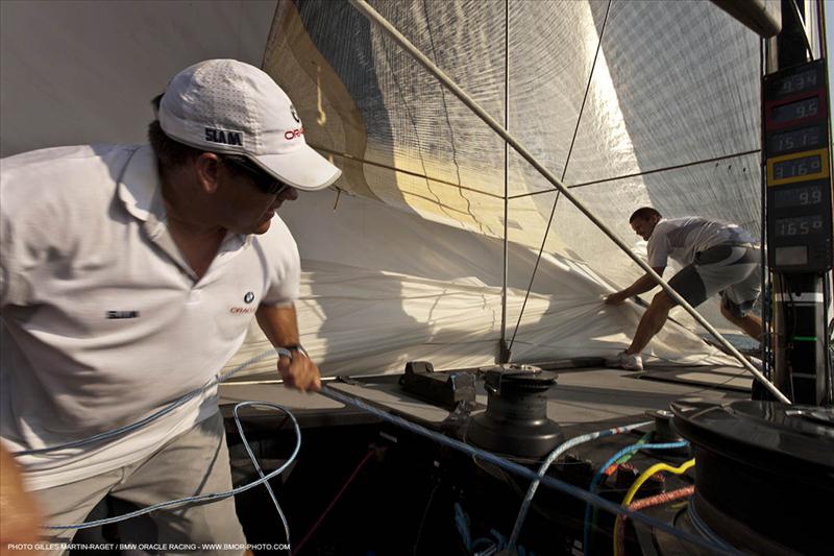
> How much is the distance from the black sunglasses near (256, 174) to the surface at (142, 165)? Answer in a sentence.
The straight-line distance between the black sunglasses near (256, 174) and the surface at (142, 165) is 7.9 in.
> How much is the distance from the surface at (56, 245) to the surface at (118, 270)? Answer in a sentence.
The straight-line distance between the surface at (56, 245) and the surface at (118, 270) is 3.7 in.
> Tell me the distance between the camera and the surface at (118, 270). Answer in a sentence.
The surface at (118, 270) lies at roughly 36.0 in from the camera.
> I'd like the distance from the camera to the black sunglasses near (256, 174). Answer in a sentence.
The distance from the camera to the black sunglasses near (256, 174) is 38.0 in.
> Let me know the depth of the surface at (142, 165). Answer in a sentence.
In camera coordinates, the surface at (142, 165) has a depth of 38.0 in.
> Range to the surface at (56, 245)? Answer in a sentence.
The surface at (56, 245) sits 34.1 in from the camera.
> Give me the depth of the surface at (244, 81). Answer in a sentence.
Judging by eye, the surface at (244, 81) is 36.9 in from the camera.
